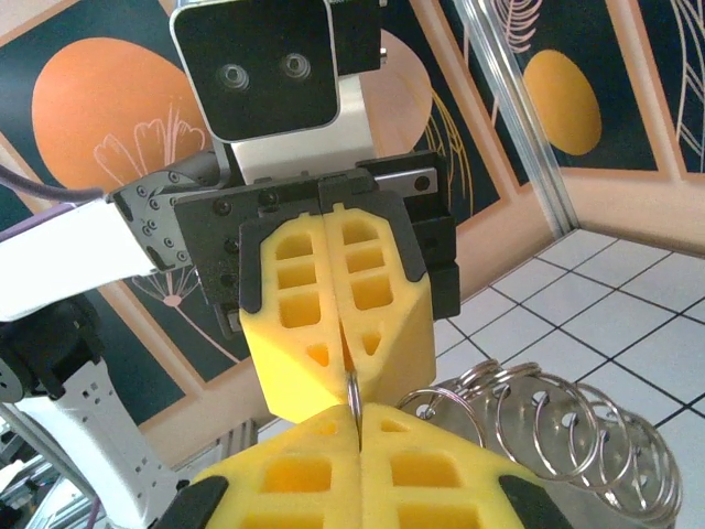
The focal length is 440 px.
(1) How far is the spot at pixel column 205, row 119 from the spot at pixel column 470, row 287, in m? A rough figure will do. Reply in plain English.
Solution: roughly 0.79 metres
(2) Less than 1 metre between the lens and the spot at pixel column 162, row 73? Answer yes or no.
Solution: Yes.
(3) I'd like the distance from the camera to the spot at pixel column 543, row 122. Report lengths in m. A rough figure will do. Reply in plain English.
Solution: 0.76 metres, roughly.
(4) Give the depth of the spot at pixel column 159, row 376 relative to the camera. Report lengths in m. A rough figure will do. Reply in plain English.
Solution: Depth: 0.79 metres.
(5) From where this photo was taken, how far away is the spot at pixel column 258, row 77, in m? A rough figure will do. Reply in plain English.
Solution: 0.12 metres.
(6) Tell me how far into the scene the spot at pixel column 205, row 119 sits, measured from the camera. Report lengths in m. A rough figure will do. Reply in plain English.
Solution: The camera is 0.13 metres from the spot at pixel column 205, row 119.
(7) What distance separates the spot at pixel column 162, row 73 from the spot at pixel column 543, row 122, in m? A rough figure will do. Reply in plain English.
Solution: The distance is about 0.64 metres.
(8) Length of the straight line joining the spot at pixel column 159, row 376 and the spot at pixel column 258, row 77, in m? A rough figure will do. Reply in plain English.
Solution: I'd say 0.79 metres.
